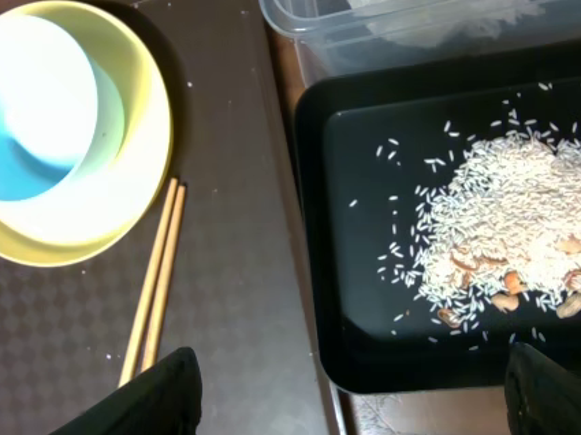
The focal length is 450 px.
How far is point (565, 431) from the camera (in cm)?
7.0
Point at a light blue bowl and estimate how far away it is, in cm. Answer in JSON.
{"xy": [12, 101], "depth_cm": 32.1}
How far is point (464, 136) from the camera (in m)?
0.287
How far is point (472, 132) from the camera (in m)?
0.286
